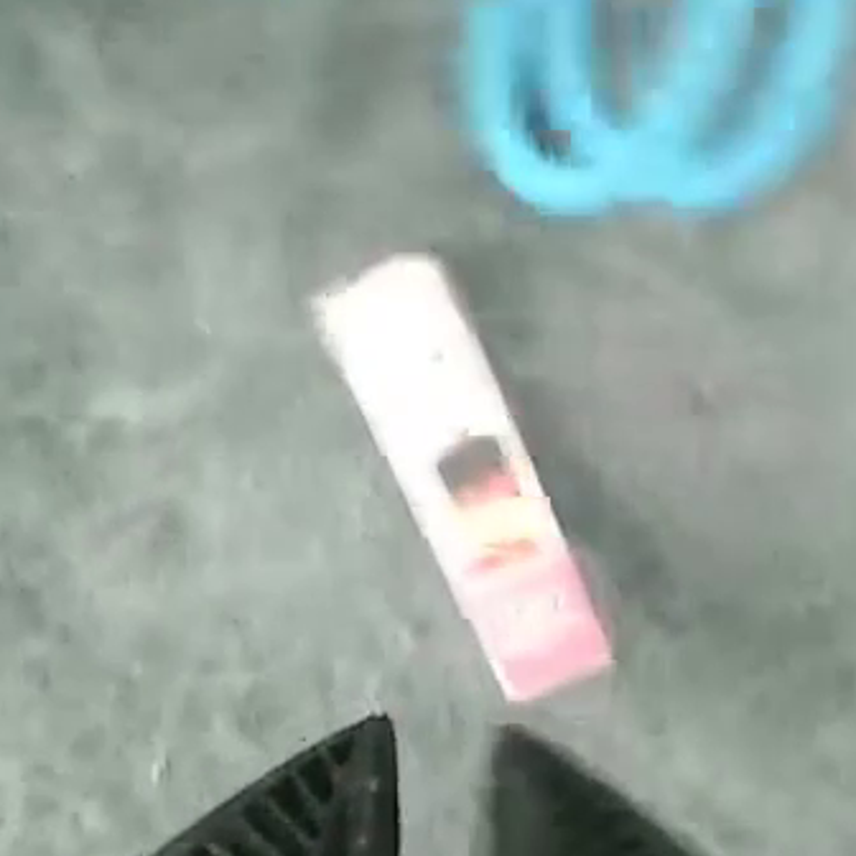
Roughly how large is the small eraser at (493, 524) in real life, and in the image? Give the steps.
Real size: about 6.6 cm
Endpoints: (367, 272), (572, 682)
Apparent size = sqrt((572 - 367)^2 + (682 - 272)^2) = 458 px
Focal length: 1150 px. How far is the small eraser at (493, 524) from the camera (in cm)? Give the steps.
Depth = focal length * real size / apparent size = 1150 * 6.6 / 458 = 16.6 cm
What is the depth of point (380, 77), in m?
0.150
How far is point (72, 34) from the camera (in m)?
0.148
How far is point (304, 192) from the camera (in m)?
0.154
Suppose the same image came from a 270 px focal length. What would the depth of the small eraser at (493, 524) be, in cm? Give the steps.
Depth = focal length * real size / apparent size = 270 * 6.6 / 458 = 3.9 cm
